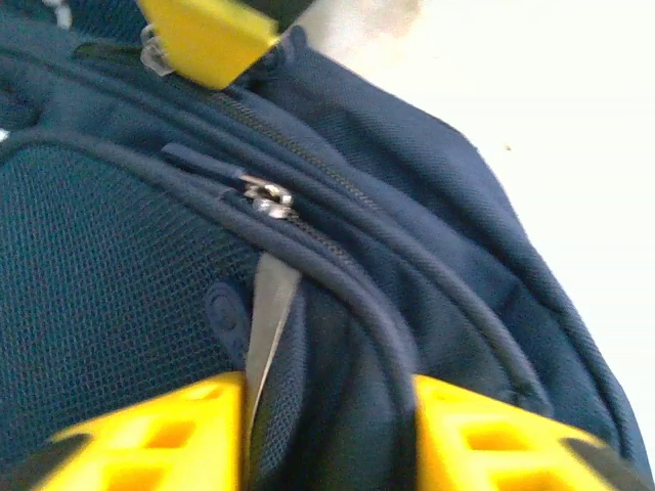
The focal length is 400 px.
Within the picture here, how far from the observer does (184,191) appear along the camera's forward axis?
9.2 centimetres

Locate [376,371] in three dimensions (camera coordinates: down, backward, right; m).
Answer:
(0.023, -0.074, 0.010)

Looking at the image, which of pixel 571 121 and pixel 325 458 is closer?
pixel 325 458

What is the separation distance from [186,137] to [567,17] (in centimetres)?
18.1

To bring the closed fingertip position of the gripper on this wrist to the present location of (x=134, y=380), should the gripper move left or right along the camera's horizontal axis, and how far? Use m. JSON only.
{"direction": "left", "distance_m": 0.045}

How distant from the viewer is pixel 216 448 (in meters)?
0.066

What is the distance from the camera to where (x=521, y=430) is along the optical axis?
6.7 centimetres

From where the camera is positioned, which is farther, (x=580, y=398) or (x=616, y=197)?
(x=616, y=197)

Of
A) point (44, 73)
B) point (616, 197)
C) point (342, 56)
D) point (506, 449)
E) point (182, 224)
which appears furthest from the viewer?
point (342, 56)

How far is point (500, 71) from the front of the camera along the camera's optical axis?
0.606 feet

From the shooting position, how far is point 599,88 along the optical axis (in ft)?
0.567

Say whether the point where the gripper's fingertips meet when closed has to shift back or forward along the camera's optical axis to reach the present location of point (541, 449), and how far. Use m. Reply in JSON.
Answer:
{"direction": "back", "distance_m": 0.032}

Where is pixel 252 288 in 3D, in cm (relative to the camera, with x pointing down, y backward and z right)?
(0.9, -8.6, -1.5)

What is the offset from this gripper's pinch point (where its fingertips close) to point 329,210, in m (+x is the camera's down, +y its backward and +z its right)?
(-0.043, 0.000, 0.001)

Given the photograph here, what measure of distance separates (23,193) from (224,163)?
5.9 centimetres

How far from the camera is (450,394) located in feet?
0.263

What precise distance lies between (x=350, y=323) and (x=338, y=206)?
0.095ft

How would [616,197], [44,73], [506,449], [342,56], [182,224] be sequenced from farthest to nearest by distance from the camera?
[342,56] > [616,197] > [44,73] > [182,224] > [506,449]

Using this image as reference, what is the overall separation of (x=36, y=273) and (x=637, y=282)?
0.209m

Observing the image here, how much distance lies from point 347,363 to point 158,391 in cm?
4.7

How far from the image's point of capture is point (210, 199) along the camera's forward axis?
0.090 m

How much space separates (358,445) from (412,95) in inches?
6.60

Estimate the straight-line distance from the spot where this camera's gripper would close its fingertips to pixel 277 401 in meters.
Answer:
0.021

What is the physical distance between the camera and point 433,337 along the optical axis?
0.091 metres

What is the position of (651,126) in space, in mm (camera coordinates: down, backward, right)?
(-51, -166, 138)

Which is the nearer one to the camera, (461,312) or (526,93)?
(461,312)

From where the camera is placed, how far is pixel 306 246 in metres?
0.083
